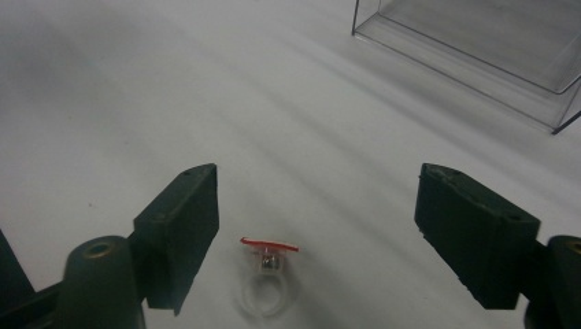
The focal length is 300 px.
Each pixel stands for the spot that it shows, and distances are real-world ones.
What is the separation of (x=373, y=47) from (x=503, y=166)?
12.5cm

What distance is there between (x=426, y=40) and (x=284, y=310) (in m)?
0.22

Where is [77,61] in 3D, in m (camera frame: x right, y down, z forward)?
(-0.164, -0.080, 0.228)

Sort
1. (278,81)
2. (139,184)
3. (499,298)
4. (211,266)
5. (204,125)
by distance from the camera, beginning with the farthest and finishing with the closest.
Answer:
(278,81), (204,125), (139,184), (211,266), (499,298)

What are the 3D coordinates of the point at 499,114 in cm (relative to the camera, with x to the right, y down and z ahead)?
(13.7, -3.2, 19.3)

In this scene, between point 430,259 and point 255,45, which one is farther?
point 255,45

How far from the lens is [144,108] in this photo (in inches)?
7.90

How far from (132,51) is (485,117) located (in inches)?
10.29

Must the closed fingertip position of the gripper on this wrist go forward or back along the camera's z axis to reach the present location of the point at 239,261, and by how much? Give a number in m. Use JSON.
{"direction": "forward", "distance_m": 0.033}

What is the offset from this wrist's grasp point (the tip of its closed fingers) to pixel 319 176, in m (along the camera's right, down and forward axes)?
(0.008, 0.000, 0.058)

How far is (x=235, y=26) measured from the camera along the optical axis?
0.25 meters

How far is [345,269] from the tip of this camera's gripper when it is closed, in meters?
0.06

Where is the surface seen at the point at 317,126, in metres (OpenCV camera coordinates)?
(0.017, -0.024, 0.190)

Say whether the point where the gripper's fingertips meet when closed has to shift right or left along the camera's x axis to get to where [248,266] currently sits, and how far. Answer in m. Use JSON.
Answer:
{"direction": "left", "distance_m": 0.029}

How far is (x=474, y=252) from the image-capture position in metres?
0.07

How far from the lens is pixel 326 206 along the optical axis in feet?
0.53

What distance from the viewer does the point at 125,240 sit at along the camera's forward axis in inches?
2.50

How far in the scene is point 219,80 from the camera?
0.21m

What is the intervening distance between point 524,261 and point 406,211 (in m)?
0.09

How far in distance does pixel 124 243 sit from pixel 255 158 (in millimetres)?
118

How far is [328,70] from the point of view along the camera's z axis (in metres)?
0.22

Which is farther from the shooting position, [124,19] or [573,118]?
[124,19]

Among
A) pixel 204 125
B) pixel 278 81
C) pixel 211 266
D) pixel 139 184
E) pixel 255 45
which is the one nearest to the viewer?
pixel 211 266

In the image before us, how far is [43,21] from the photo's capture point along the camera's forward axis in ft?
0.84

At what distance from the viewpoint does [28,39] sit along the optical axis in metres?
0.24

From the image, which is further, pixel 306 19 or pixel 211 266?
pixel 306 19

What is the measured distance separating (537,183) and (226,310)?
0.18 meters
